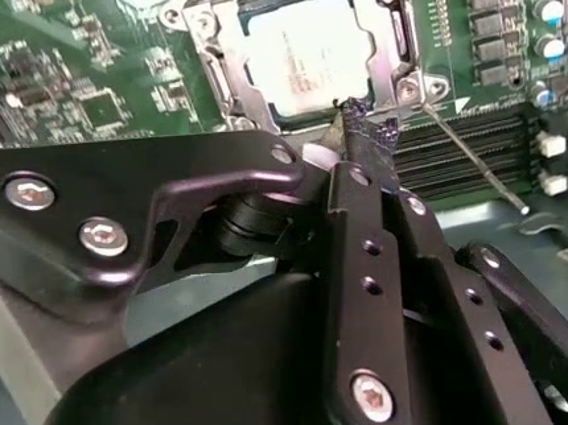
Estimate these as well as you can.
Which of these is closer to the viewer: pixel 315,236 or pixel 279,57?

Pixel 315,236

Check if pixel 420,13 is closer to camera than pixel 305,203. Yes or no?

No

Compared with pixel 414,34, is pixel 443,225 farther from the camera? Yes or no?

Yes

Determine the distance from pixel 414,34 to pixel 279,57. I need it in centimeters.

5.2 cm

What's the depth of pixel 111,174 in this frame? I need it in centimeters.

8.5 cm

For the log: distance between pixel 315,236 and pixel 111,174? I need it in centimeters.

4.0 cm

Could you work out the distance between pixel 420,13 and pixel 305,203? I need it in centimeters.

11.9 cm

